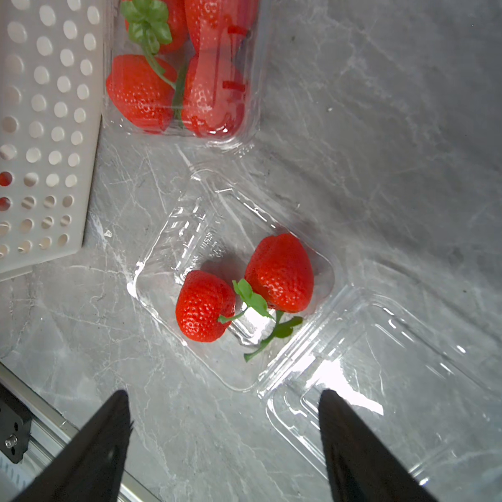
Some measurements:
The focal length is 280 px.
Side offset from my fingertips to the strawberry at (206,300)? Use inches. Left: 0.5 inches
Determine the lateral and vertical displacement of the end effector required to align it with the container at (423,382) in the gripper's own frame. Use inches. Right: 4.4 inches; down: 1.9 inches
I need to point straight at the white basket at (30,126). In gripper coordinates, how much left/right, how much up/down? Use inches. Left: 4.9 inches; up: 2.8 inches
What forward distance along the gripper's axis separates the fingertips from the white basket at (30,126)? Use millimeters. Approx. 125 millimeters
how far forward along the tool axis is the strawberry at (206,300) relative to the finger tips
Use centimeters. Approx. 7.8 centimeters
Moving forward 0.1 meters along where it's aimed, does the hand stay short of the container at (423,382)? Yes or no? No
